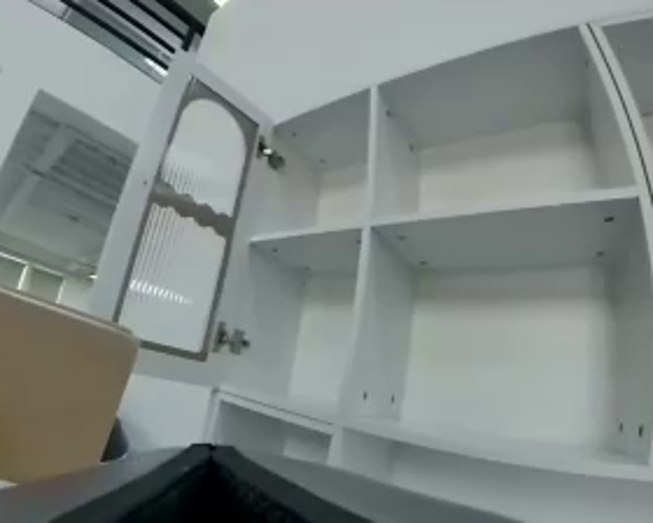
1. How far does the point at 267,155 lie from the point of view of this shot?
80.4 cm
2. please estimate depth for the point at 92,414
21.9 cm
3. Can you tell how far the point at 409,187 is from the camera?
77.4 cm
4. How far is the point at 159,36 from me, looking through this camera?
189.8 cm
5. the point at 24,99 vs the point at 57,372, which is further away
the point at 24,99
